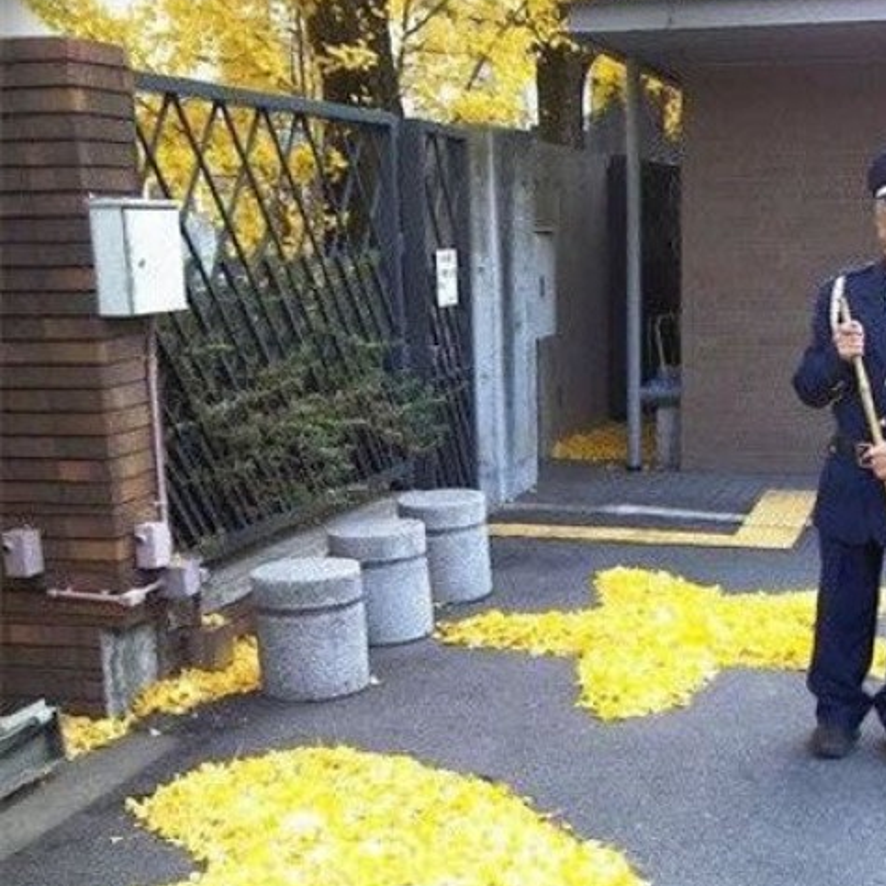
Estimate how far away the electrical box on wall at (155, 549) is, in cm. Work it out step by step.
Edges: (152, 519), (152, 572)
Physical size ~ 18.5 cm
Size in pixels = 572 - 519 = 53 px
Focal length ~ 1380 px
Depth = focal length * physical size / size in pixels = 1380 * 18.5 / 53 = 481.7 cm
